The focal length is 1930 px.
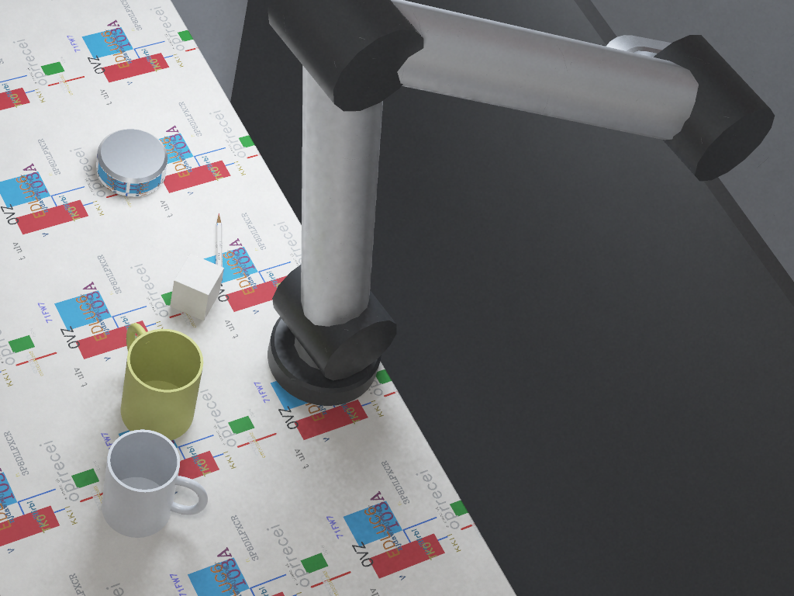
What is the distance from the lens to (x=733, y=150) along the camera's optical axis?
1901mm

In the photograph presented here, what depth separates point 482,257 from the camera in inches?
106.48

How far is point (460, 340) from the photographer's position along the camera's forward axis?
9.336ft

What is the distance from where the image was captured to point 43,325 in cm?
221.1

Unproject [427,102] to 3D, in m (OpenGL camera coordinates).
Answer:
(0.043, 0.276, -2.718)

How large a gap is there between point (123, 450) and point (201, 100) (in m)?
0.575

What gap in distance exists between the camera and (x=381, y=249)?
3001 millimetres

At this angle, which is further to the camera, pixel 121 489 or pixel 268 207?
pixel 268 207

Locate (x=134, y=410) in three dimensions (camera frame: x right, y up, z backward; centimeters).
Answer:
(-28.8, -12.4, -211.4)

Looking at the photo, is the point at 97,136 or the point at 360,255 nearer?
the point at 360,255

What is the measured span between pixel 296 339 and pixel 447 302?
2.205 ft

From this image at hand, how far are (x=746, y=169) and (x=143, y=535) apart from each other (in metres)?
1.909

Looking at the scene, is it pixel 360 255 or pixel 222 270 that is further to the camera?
pixel 222 270

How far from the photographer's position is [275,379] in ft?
7.287

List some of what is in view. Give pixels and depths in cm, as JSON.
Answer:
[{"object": "mug", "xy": [144, 471], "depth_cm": 210.4}, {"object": "pencil", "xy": [219, 242], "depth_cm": 231.7}]

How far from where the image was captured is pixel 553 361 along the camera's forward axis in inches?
102.67

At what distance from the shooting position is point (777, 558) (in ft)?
7.405

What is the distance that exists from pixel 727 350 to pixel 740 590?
0.323 meters
